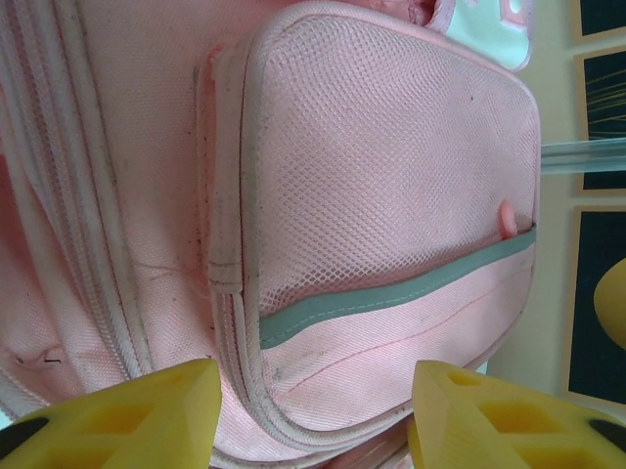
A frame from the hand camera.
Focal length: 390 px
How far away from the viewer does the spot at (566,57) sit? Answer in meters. The camera is 0.53 m from the spot at (566,57).
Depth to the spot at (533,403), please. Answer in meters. 0.07 m, roughly.
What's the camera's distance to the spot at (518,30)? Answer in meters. It's 0.22 m away.
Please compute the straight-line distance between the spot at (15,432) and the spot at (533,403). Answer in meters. Just about 0.09 m.
